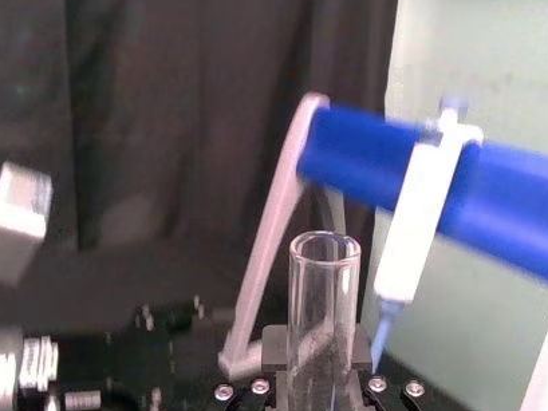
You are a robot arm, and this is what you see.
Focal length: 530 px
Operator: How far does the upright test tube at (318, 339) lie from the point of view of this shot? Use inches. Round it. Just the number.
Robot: 5
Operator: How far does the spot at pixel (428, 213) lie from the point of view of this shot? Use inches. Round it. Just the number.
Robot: 14
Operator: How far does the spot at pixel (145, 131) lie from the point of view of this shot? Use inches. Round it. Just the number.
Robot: 30
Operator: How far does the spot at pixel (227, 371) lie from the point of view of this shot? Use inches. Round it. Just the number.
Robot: 21
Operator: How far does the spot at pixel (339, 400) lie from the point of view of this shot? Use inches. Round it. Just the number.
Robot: 6
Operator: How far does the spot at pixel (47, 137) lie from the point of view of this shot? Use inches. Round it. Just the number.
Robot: 27
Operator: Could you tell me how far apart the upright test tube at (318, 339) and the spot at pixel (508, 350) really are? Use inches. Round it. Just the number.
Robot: 32
